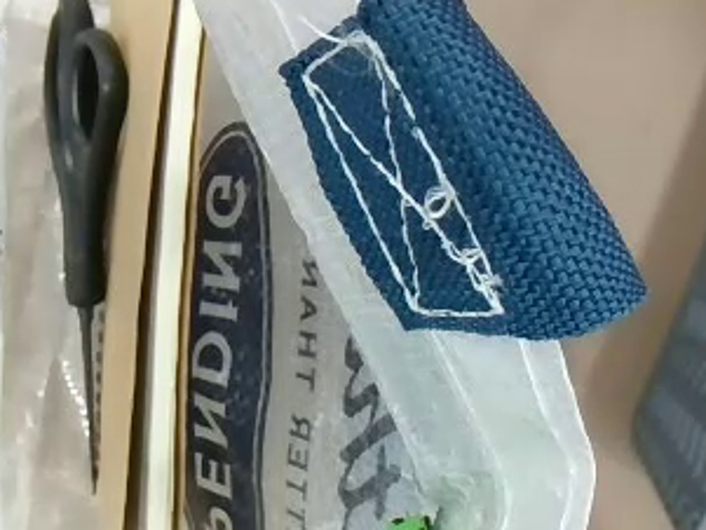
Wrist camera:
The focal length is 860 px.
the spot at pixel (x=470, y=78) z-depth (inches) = 4.2
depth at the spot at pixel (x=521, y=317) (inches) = 4.1
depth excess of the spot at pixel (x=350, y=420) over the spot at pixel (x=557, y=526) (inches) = 1.8
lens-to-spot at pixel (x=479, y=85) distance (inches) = 4.1
